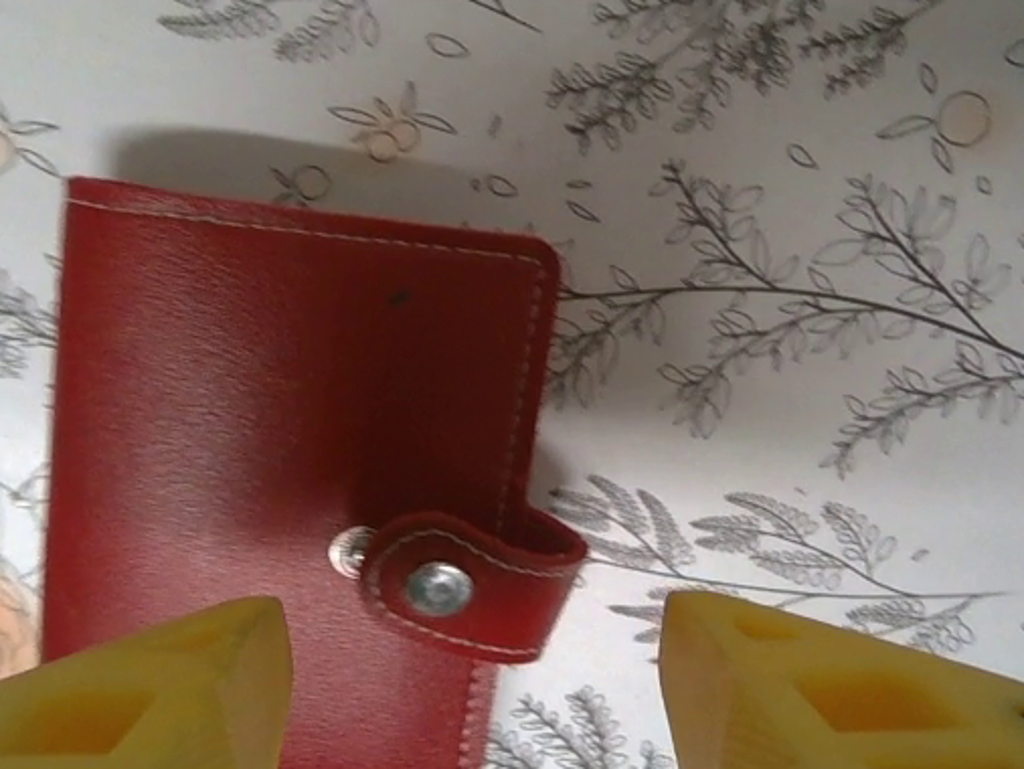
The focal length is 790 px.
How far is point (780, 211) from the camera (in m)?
0.132
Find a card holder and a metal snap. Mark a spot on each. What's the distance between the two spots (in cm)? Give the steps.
Card holder: pixel (302, 389), depth ≈ 11.8 cm
Metal snap: pixel (442, 591), depth ≈ 11.3 cm
Difference across the image ≈ 3.6 cm
Depth difference = 11.8 - 11.3 = 0.5 cm
Total distance = sqrt(difference across the image^2 + depth difference^2) = sqrt(3.6^2 + 0.5^2) = 3.6 cm
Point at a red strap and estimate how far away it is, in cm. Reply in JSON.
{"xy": [517, 577], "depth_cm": 11.6}
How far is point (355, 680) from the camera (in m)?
0.129
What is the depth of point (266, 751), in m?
0.084
